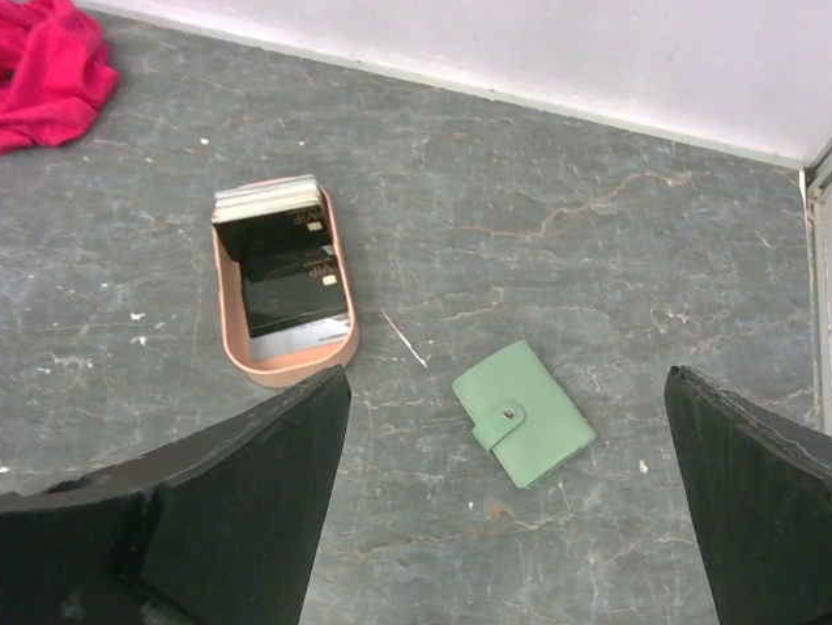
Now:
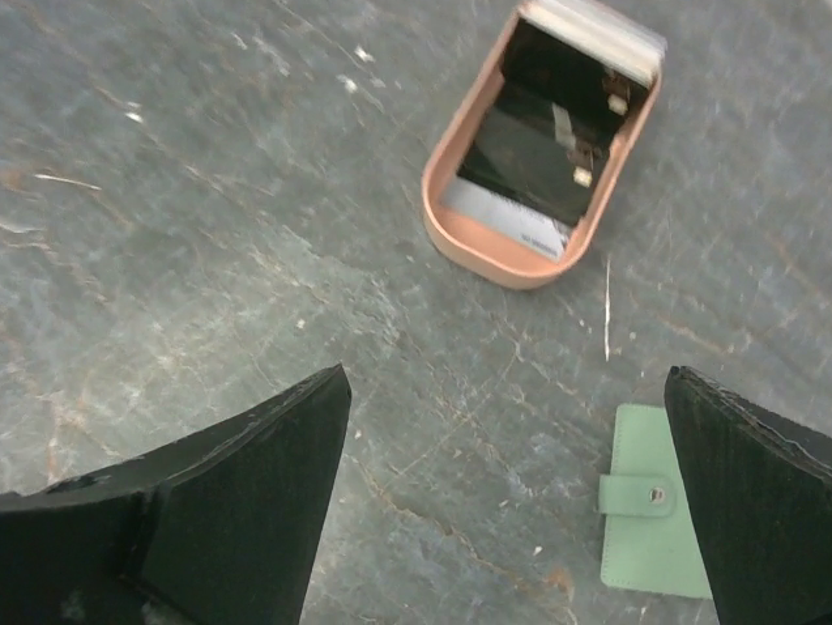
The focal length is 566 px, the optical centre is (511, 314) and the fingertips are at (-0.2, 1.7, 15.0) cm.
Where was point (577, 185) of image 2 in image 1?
[330, 286]
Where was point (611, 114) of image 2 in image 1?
[316, 233]
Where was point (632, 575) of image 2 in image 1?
[531, 468]
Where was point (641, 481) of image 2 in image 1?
[496, 412]
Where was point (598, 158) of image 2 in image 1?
[331, 262]
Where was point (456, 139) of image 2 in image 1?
[230, 317]
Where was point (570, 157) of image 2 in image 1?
[313, 275]
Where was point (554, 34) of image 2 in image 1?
[243, 218]
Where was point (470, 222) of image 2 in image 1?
[281, 357]
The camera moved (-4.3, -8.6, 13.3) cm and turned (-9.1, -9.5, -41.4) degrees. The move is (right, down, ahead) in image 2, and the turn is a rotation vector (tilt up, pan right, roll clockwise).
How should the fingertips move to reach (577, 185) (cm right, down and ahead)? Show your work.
Same point in image 1: (330, 286)
Lens distortion: small
With the camera's turn undone = (330, 286) rotated by (9.1, 9.5, 41.4) degrees = (511, 122)
Disparity in x = 511 - 577 = -66 px
Pixels from centre = 511 - 511 = 0 px
Depth = (focal length * move right - pixels from centre * move ahead) / disparity = (566 * (-4.3) - 0 * 13.3) / (-66) = (-2433.8 - 0) / (-66) = -2433.8 / (-66) = 36.9 cm
Right of the camera = (x - centre x) * depth / focal length = (577 - 511) * 36.9 / 566 = 4.3 cm
Down from the camera = (y - centre y) * depth / focal length = (185 - 314) * 36.9 / 566 = -8.4 cm
From the fingertips = (right, down, depth) - fingertips = (4.3, -8.4, 36.9) - (-0.2, 1.7, 15.0) = (4.5, -10.1, 21.9) cm
If I closed now, would that point be between the fingertips? no
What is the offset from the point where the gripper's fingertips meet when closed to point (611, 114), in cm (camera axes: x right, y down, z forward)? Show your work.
Same point in image 1: (316, 233)
Lens distortion: small
With the camera's turn undone = (316, 233) rotated by (9.1, 9.5, 41.4) degrees = (536, 70)
Disparity in x = 536 - 611 = -75 px
Pixels from centre = 536 - 511 = 25 px
Depth = (focal length * move right - pixels from centre * move ahead) / disparity = (566 * (-4.3) - 25 * 13.3) / (-75) = (-2433.8 - 332.5) / (-75) = -2766.3 / (-75) = 36.9 cm
Right of the camera = (x - centre x) * depth / focal length = (611 - 511) * 36.9 / 566 = 6.5 cm
Down from the camera = (y - centre y) * depth / focal length = (114 - 314) * 36.9 / 566 = -13.0 cm
From the fingertips = (right, down, depth) - fingertips = (6.5, -13.0, 36.9) - (-0.2, 1.7, 15.0) = (6.7, -14.7, 21.9) cm
If I closed now, would that point be between the fingertips? no
